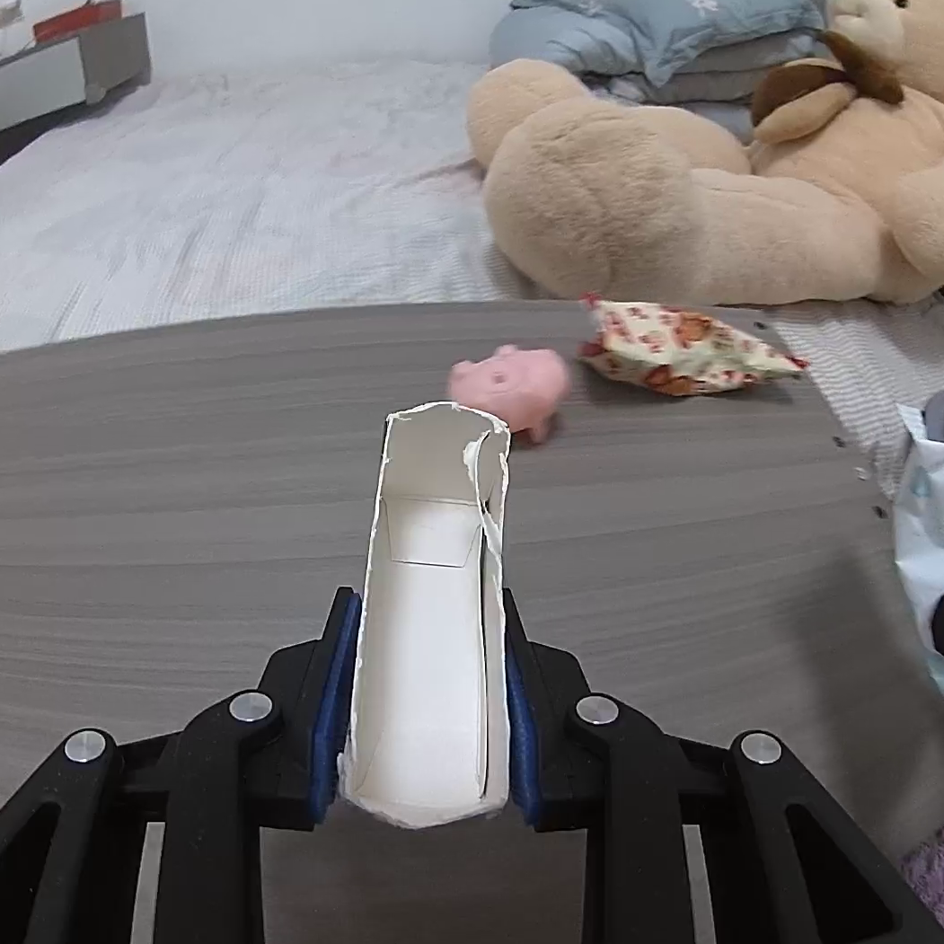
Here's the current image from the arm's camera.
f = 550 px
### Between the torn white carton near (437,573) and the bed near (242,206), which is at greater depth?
bed

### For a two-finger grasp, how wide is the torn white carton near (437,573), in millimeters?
25

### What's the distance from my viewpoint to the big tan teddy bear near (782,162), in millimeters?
569

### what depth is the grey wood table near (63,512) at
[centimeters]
19.6

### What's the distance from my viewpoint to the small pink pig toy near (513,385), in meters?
0.208

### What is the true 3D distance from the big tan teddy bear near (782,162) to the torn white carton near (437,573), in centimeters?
82.4

